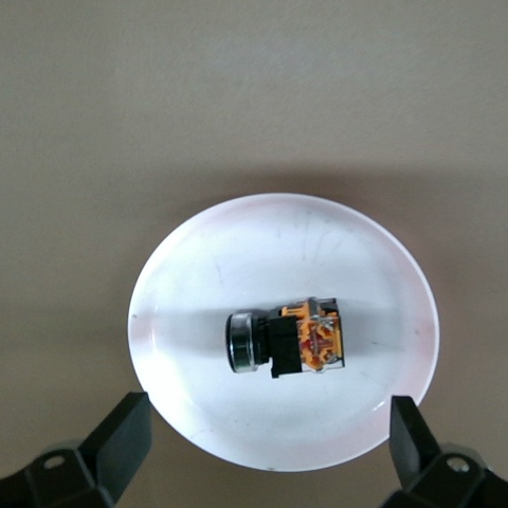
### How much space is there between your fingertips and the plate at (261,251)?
4.1 inches

